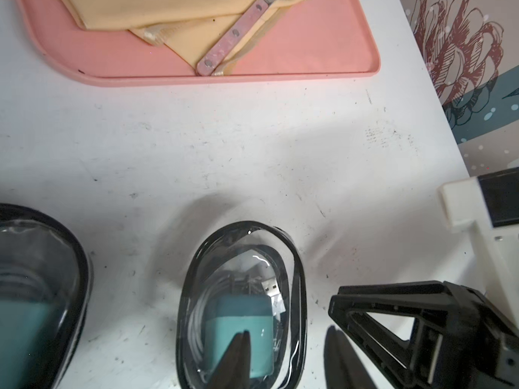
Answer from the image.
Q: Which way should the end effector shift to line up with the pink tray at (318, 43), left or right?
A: It's right for the pink tray at (318, 43).
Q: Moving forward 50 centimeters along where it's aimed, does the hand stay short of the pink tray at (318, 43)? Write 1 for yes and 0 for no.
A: 0
